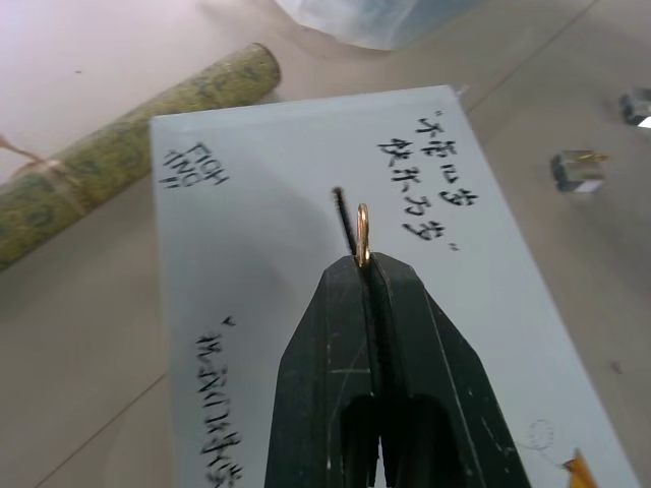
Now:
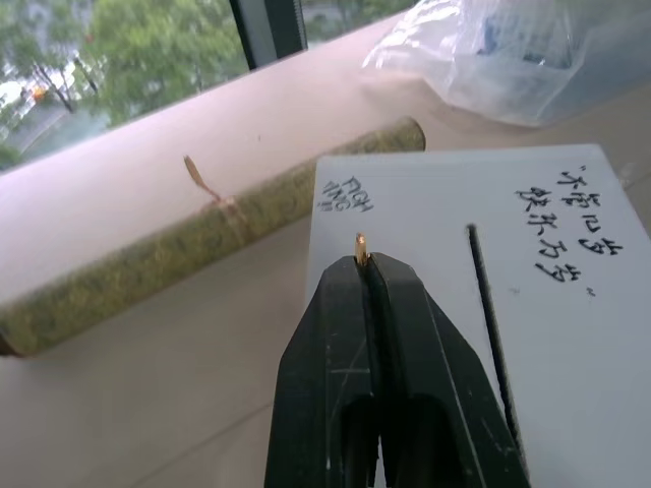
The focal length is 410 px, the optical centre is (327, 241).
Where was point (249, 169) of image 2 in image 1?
[72, 114]
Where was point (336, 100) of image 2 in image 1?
[170, 19]
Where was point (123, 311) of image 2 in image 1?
out of view
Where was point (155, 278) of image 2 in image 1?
out of view
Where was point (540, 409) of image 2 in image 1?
hidden
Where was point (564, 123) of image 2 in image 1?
[413, 46]
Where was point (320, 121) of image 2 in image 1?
[155, 48]
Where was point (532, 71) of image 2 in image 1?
out of view
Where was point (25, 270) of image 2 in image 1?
out of view
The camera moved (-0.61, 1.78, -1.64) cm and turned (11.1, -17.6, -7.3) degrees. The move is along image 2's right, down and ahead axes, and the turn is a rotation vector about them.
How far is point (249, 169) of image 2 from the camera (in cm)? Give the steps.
In image 1: (72, 114)
Lens distortion: small
Without the rotation = (72, 114) rotated by (-11.1, 17.6, 7.3) degrees = (239, 188)
Parallax in y = 188 - 169 = 19 px
Pixels from centre = 188 - 241 = -53 px
Depth = (focal length * move down - pixels from centre * move ahead) / parallax = (410 * 1.78 - (-53) * (-1.64)) / 19 = (729.8 - 86.92) / 19 = 642.88 / 19 = 33.8 cm
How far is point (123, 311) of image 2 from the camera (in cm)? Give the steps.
In image 1: out of view, so can't triangulate
Depth by eye ~ 27.6 cm
